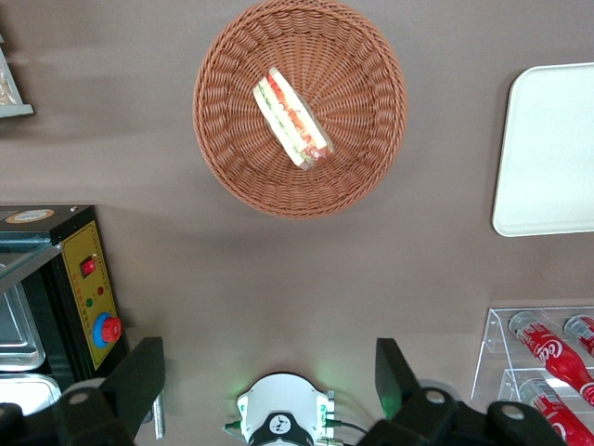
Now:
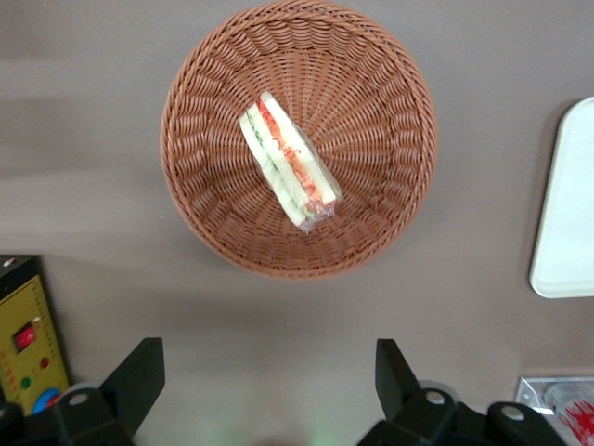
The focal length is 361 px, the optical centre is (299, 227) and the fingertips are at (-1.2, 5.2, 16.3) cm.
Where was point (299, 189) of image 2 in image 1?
[299, 138]
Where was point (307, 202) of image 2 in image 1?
[305, 148]
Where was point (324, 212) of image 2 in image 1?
[318, 155]
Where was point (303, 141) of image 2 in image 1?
[302, 104]
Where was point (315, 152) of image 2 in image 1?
[311, 114]
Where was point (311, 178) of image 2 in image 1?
[308, 130]
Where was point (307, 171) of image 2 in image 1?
[305, 125]
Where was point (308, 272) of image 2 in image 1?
[308, 212]
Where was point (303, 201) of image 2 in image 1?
[302, 147]
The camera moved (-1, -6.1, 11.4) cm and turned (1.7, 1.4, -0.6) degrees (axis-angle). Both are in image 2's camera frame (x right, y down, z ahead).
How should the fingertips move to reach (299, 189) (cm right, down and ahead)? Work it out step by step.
Same point in image 1: (299, 138)
Lens distortion: small
Corrected for the turn = (299, 138) rotated by (-1.7, -1.4, 0.6) degrees = (291, 149)
Shift in y = 149 − 189 = -40 px
Pixels from centre = 149 − 227 = -78 px
Depth = (focal length × move down − pixels from centre × move ahead) / shift = (361 × (-6.1) − (-78) × 11.4) / (-40) = (-2202.1 − (-889.2)) / (-40) = -1312.9 / (-40) = 32.8 cm
Right of the camera = (x − centre x) × depth / focal length = (299 − 299) × 32.8 / 361 = 0.0 cm
Down from the camera = (y − centre y) × depth / focal length = (189 − 227) × 32.8 / 361 = -3.5 cm
From the fingertips = (right, down, depth) − fingertips = (0.0, -3.5, 32.8) − (-1.2, 5.2, 16.3) = (1.2, -8.7, 16.5) cm
If I closed now, would that point be between the fingertips? no
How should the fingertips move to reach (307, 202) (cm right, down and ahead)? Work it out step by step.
Same point in image 1: (305, 148)
Lens distortion: small
Corrected for the turn = (305, 148) rotated by (-1.7, -1.4, 0.6) degrees = (297, 159)
Shift in y = 159 − 202 = -43 px
Pixels from centre = 159 − 227 = -68 px
Depth = (focal length × move down − pixels from centre × move ahead) / shift = (361 × (-6.1) − (-68) × 11.4) / (-43) = (-2202.1 − (-775.2)) / (-43) = -1426.9 / (-43) = 33.2 cm
Right of the camera = (x − centre x) × depth / focal length = (307 − 299) × 33.2 / 361 = 0.7 cm
Down from the camera = (y − centre y) × depth / focal length = (202 − 227) × 33.2 / 361 = -2.3 cm
From the fingertips = (right, down, depth) − fingertips = (0.7, -2.3, 33.2) − (-1.2, 5.2, 16.3) = (1.9, -7.5, 16.9) cm
If I closed now, would that point be between the fingertips? no
